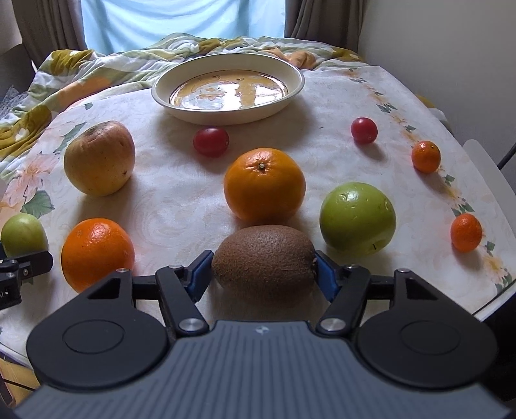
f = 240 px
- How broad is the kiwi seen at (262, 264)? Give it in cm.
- The kiwi seen at (262, 264) is approximately 5.4 centimetres in width.
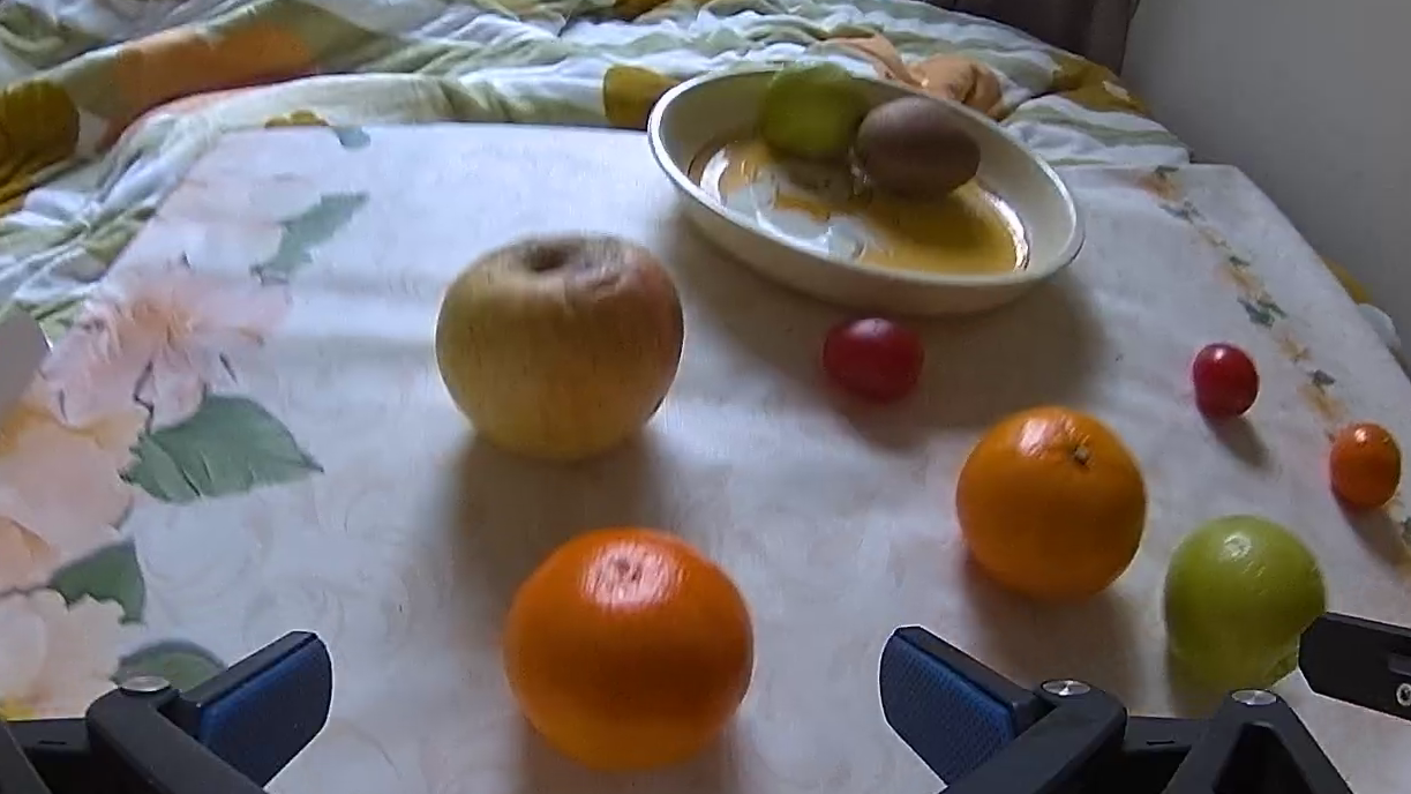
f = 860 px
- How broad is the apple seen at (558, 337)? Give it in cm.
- The apple seen at (558, 337) is approximately 6.8 centimetres in width.
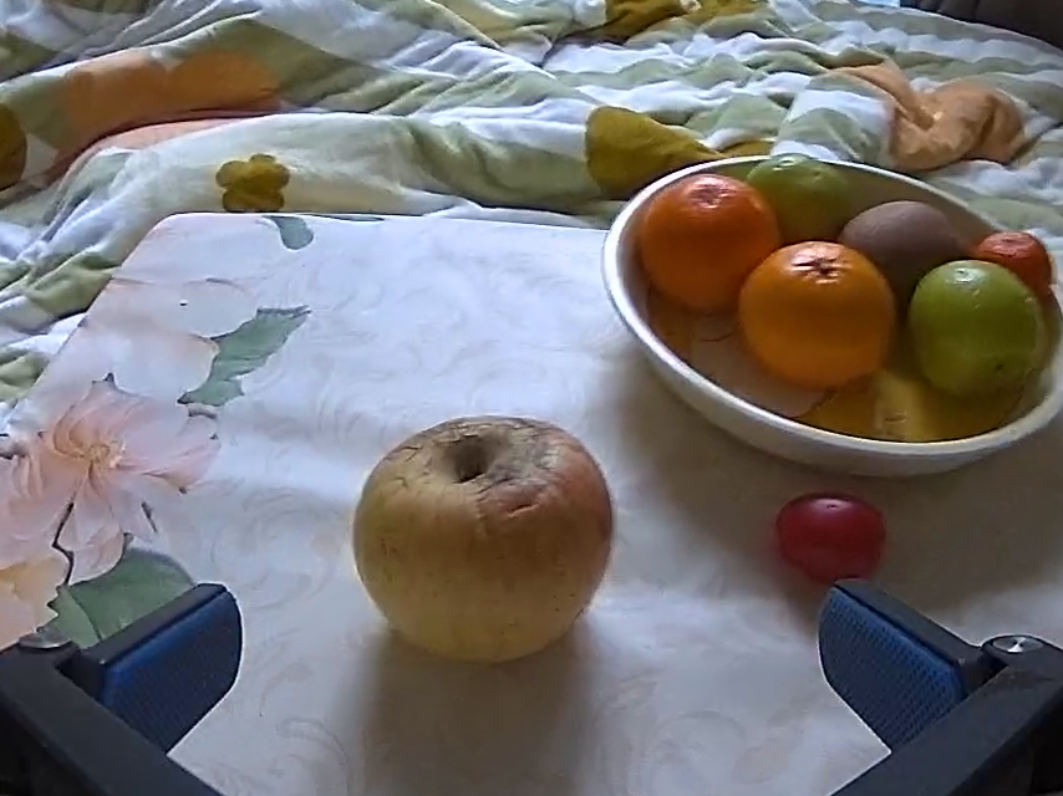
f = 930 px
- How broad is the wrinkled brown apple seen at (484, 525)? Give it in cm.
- The wrinkled brown apple seen at (484, 525) is approximately 6.7 centimetres in width.
